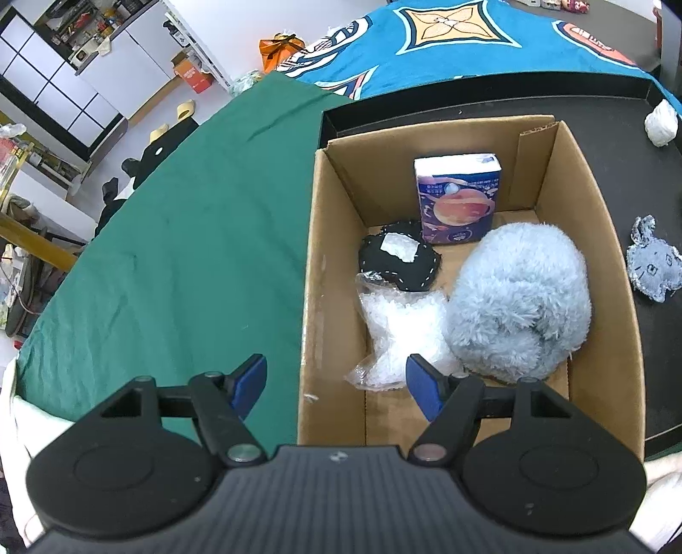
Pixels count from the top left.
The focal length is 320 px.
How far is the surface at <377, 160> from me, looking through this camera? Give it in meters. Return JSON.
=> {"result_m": 0.19}
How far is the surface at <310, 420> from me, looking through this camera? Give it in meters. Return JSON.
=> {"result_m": 0.13}
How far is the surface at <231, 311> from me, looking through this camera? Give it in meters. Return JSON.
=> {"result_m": 0.30}
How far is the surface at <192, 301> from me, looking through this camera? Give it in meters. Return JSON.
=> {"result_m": 0.33}
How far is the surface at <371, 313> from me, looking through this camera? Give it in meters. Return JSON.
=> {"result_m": 0.19}
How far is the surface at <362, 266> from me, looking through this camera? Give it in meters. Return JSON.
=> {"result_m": 0.21}
